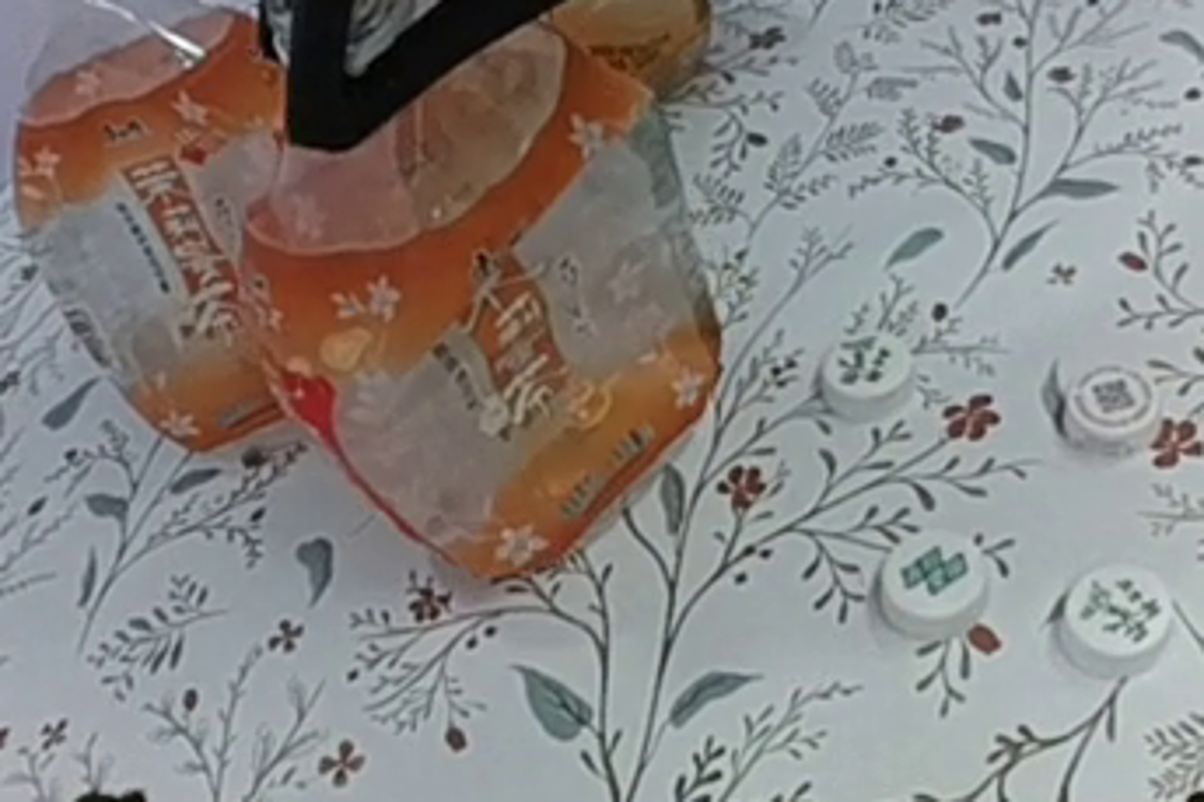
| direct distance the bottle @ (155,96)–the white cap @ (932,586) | 27 cm |
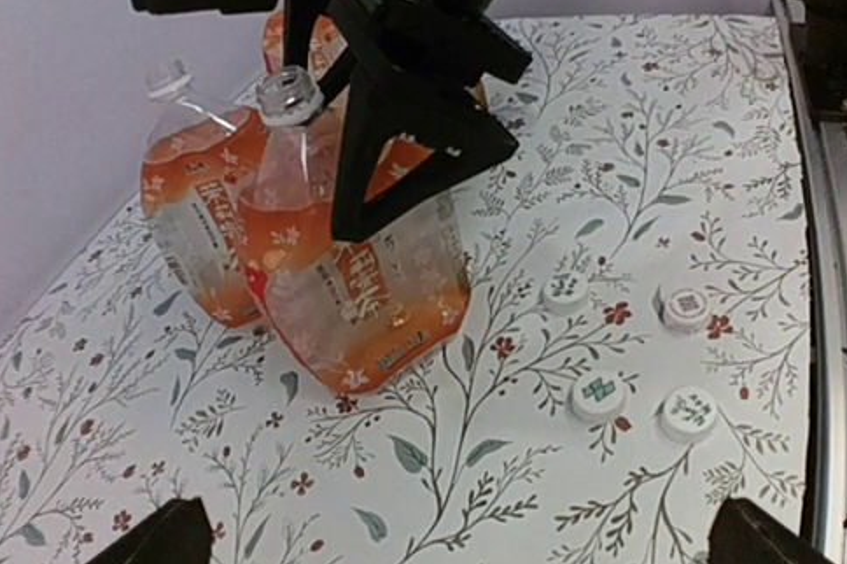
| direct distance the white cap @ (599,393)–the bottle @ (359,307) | 14 cm |
